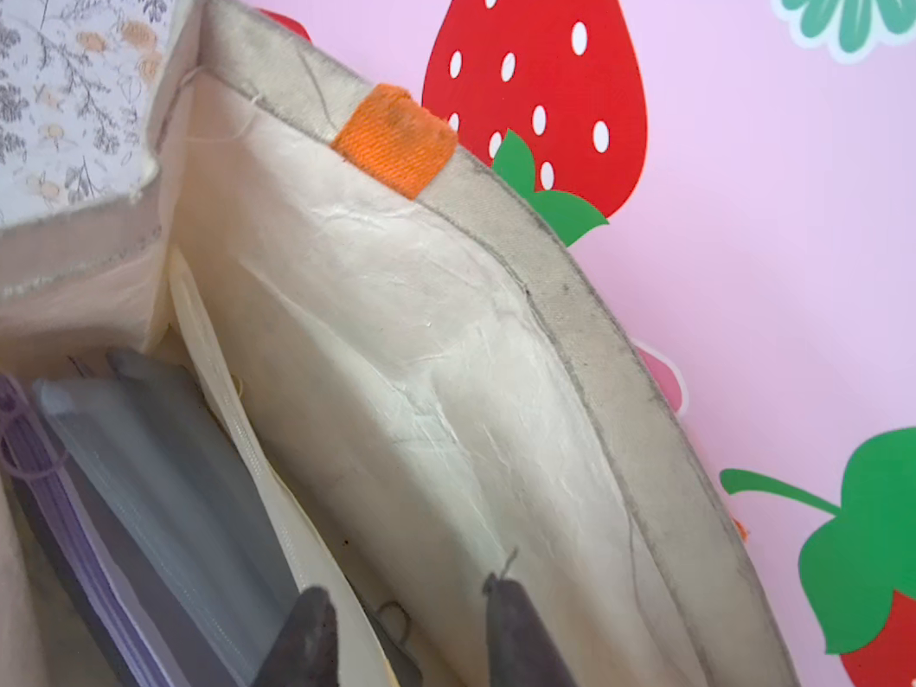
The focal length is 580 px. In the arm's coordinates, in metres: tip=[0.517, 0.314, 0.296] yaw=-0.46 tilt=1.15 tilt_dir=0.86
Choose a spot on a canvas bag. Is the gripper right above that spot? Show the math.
Canvas bag: at (442, 341)
Where the gripper would land: (199, 681)
Gap right in the image ≈ 0.079 m
Gap up in the image ≈ 0.133 m
Image right, in the arm's axes = (cos(yaw), sin(yaw)) = (cos(-0.46), sin(-0.46)) = (0.896, -0.444)
Image up, in the arm's axes = (-sin(yaw), cos(yaw)) = (0.444, 0.896)
Move = gap right × image right + gap up × image up = 0.079 × (0.896, -0.444) + 0.133 × (0.444, 0.896) = (0.130, 0.084) m
New position = tip + move = (0.517, 0.314) + (0.130, 0.084) = (0.647, 0.398) m
Distance to move = √(0.130² + 0.084²) = 0.155 m
Lined up (within 0.02 m)? 0.155 ≥ 0.02, so no
